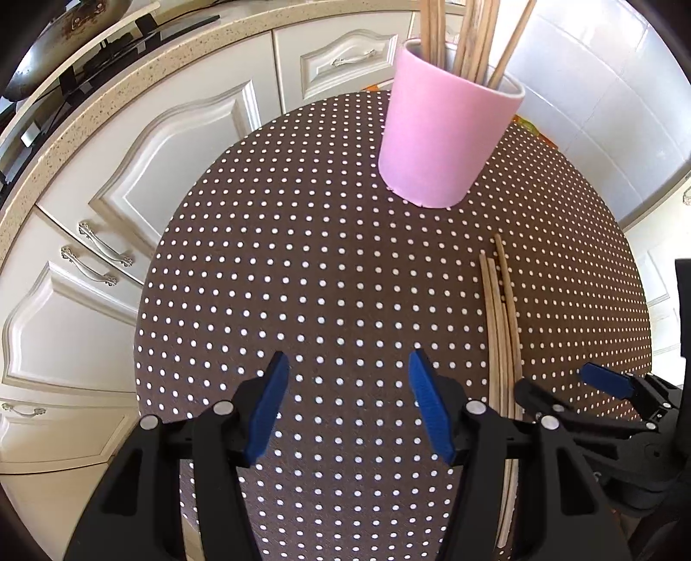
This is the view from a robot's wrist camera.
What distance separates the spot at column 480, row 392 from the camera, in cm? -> I'd estimate 15.6 centimetres.
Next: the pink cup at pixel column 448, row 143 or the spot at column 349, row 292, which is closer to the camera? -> The pink cup at pixel column 448, row 143 is in front.
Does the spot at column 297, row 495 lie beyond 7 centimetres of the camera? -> Yes.
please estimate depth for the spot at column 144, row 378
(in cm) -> Approximately 14.3 centimetres.
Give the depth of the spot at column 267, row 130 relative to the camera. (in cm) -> I'd estimate 22.3 centimetres.
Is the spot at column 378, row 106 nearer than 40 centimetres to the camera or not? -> Yes.
